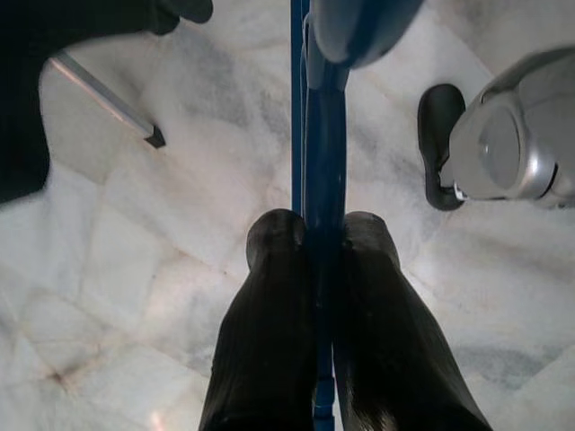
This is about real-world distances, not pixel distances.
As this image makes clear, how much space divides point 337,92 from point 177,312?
2.356ft

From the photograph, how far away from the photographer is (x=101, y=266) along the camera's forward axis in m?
0.732

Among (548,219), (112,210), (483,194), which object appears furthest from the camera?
(112,210)

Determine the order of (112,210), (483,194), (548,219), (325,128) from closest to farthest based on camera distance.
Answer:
(325,128), (483,194), (548,219), (112,210)

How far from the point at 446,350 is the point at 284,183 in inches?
22.06

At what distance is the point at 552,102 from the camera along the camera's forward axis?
0.208 m

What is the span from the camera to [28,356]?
827 mm

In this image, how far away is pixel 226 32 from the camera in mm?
560

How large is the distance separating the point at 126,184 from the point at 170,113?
161 millimetres

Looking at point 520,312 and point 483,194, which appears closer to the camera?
point 483,194

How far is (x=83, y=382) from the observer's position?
83.5 centimetres

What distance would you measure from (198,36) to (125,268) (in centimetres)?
45.7

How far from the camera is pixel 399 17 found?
71 millimetres

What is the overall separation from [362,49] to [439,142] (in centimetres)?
50.5

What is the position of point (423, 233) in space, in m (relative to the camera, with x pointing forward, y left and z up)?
(0.604, -0.229, -0.026)

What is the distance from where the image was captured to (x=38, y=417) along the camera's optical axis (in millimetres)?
889

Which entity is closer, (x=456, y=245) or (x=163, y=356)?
(x=456, y=245)

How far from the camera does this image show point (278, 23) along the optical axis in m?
0.537

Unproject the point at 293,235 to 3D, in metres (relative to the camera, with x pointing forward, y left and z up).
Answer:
(0.088, -0.001, -0.004)

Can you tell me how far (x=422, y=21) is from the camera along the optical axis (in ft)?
1.678

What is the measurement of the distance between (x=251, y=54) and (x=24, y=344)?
2.717 ft

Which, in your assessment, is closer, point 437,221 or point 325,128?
point 325,128

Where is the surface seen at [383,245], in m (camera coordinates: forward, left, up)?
(0.083, -0.022, -0.006)
